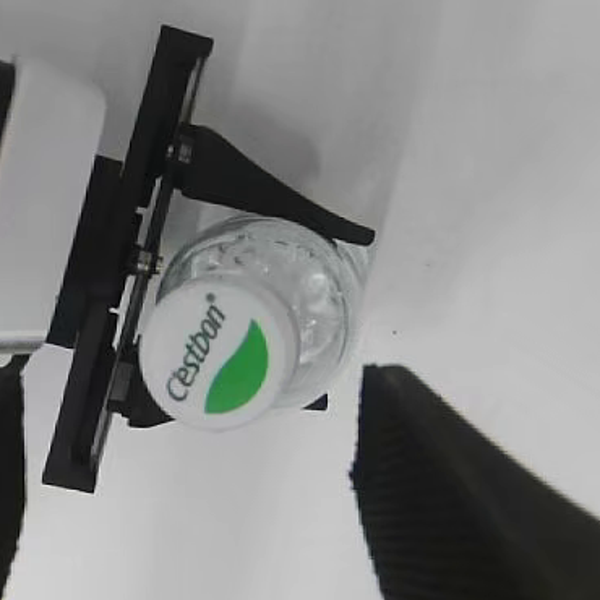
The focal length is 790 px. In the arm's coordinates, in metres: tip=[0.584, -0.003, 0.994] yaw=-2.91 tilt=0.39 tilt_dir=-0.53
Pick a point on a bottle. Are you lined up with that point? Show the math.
Bottle: at (252, 330)
Going straight down, the gripper lands at: (241, 362)
Gap right in the picture ≈ 0.002 m
Gap up in the picture ≈ 0.007 m
Picture right, in the arm's axes = (cos(yaw), sin(yaw)) = (cos(-2.91), sin(-2.91)) = (-0.973, -0.230)
Picture up, in the arm's axes = (-sin(yaw), cos(yaw)) = (0.230, -0.973)
Move = gap right × picture right + gap up × picture up = 0.002 × (-0.973, -0.230) + 0.007 × (0.230, -0.973) = (0.000, -0.007) m
Goal = tip + move = (0.584, -0.003) + (0.000, -0.007) = (0.584, -0.010) m
Distance to move = √(0.000² + (-0.007)²) = 0.007 m
Lined up (within 0.02 m)? 0.007 < 0.02, so yes
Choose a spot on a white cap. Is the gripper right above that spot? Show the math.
White cap: at (219, 346)
Going straight down, the gripper lands at: (241, 362)
Gap right in the picture ≈ -0.005 m
Gap up in the picture ≈ 0.003 m
Picture right, in the arm's axes = (cos(yaw), sin(yaw)) = (cos(-2.91), sin(-2.91)) = (-0.973, -0.230)
Picture up, in the arm's axes = (-sin(yaw), cos(yaw)) = (0.230, -0.973)
Move = gap right × picture right + gap up × picture up = -0.005 × (-0.973, -0.230) + 0.003 × (0.230, -0.973) = (0.006, -0.002) m
Goal = tip + move = (0.584, -0.003) + (0.006, -0.002) = (0.590, -0.005) m
Distance to move = √(0.006² + (-0.002)²) = 0.006 m
Lined up (within 0.02 m)? 0.006 < 0.02, so yes
